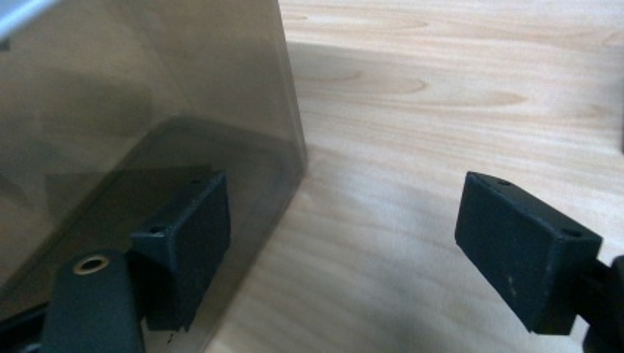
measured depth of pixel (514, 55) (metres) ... 0.189
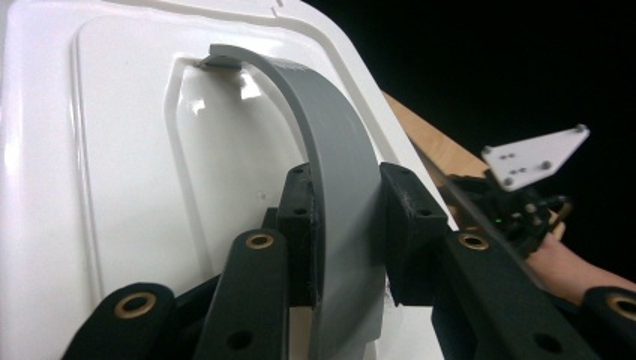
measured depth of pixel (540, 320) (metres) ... 0.050
